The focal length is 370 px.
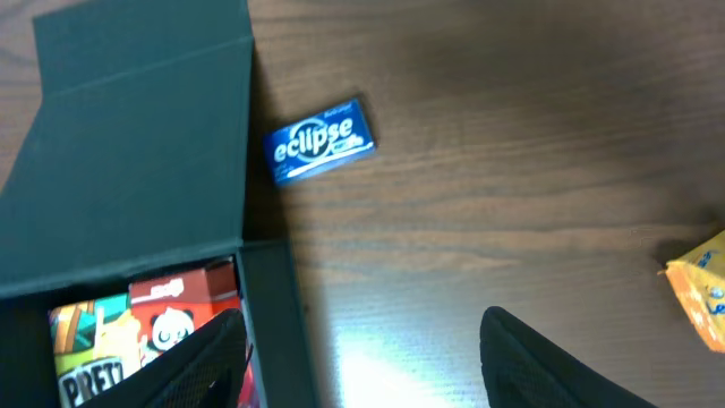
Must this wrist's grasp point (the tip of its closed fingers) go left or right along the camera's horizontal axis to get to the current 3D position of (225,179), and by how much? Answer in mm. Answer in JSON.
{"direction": "left", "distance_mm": 85}

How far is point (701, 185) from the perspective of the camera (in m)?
0.25

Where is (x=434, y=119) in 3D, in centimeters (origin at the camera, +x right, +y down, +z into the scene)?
(5.7, -6.3, 27.8)

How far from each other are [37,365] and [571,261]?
40.4 centimetres

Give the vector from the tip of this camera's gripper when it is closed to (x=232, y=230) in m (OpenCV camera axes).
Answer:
(-0.074, -0.018, 0.121)

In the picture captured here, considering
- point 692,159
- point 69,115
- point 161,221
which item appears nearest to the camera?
point 161,221

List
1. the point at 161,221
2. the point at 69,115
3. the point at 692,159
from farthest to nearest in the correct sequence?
the point at 69,115 > the point at 692,159 > the point at 161,221

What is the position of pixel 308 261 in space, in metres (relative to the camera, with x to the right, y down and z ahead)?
(-0.039, 0.046, 0.287)

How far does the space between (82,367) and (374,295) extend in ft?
0.74

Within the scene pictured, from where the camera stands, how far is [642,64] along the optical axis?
0.847 feet

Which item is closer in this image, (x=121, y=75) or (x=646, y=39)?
(x=646, y=39)

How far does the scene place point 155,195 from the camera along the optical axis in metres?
0.24

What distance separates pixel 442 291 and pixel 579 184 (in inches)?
4.91

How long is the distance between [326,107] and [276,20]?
0.280 feet

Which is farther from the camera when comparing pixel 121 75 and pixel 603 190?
pixel 121 75

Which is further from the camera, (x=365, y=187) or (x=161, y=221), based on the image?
(x=365, y=187)

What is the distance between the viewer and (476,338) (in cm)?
26.6

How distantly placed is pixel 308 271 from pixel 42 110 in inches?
10.74

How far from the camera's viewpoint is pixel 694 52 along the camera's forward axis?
0.25 m

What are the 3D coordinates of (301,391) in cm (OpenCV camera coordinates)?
(-4.1, 13.6, 26.2)

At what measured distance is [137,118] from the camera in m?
0.28

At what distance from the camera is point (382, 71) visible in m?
0.29

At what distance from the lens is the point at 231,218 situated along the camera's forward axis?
0.723 ft

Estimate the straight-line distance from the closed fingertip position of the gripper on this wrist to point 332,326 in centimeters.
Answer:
19.7

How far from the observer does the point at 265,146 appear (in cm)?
27.5

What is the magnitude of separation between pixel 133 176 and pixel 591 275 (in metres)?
0.33

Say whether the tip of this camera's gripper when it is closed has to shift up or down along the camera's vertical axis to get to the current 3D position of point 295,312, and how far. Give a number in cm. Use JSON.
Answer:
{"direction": "down", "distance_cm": 4.8}
